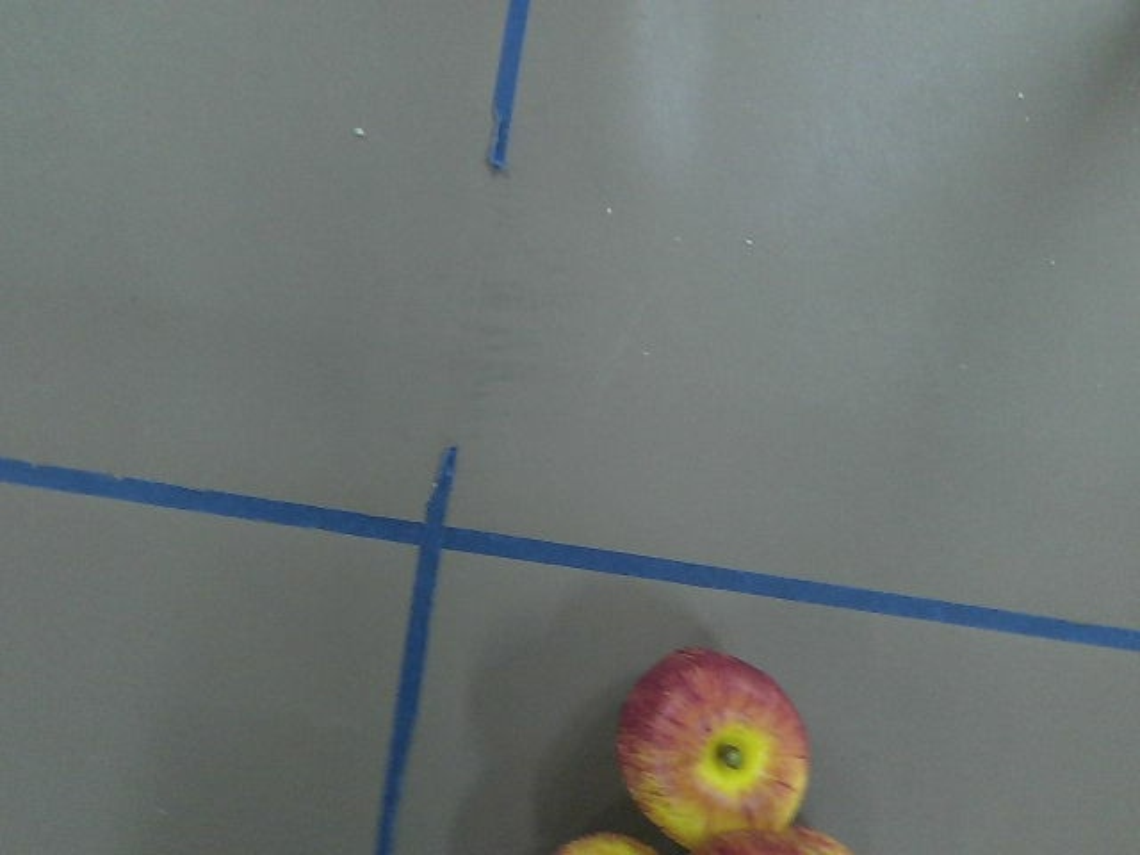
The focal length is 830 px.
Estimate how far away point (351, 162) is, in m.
0.386
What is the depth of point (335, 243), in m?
0.381
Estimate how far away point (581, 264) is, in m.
0.392
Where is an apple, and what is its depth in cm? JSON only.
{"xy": [715, 761], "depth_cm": 30.9}
